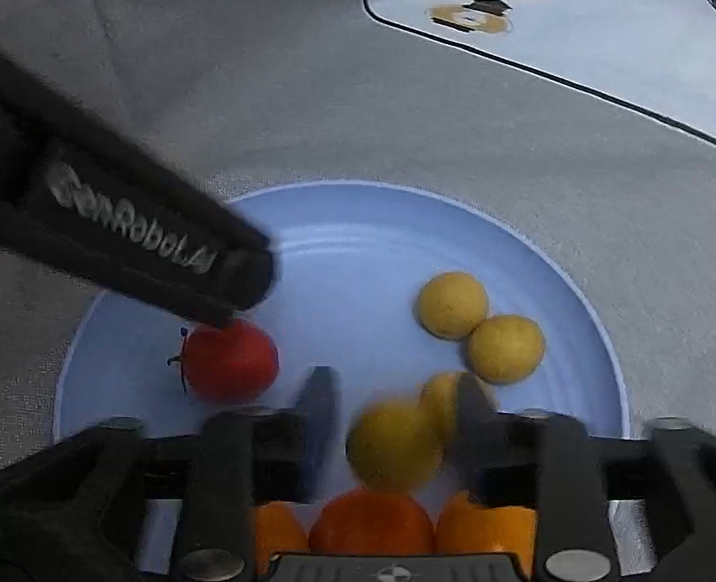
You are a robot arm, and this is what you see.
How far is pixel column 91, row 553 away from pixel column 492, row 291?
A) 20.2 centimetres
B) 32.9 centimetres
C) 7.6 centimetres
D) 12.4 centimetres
A
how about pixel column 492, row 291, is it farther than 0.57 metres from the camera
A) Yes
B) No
B
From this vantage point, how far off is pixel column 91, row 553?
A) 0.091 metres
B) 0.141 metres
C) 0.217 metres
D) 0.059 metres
D
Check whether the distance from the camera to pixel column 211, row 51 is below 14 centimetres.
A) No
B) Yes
A
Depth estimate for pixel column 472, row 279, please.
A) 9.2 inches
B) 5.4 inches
A
